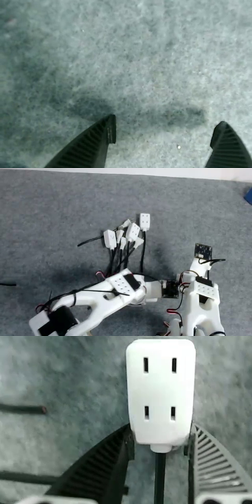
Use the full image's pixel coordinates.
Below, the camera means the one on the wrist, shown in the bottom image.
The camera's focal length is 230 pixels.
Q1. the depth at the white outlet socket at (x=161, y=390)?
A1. 11 cm from the camera.

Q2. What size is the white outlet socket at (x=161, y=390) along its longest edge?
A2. I make the white outlet socket at (x=161, y=390) about 6 cm.

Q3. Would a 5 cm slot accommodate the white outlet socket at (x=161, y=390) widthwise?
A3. yes

